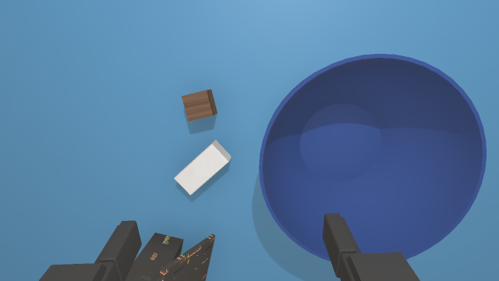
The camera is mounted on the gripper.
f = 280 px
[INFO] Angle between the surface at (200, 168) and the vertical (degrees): 90
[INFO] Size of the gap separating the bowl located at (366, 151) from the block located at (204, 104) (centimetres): 6.9
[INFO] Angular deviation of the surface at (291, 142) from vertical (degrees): 39
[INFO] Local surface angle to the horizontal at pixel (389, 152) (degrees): 49
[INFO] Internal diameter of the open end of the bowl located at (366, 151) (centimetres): 17.9
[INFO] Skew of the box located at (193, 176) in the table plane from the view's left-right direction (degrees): 42
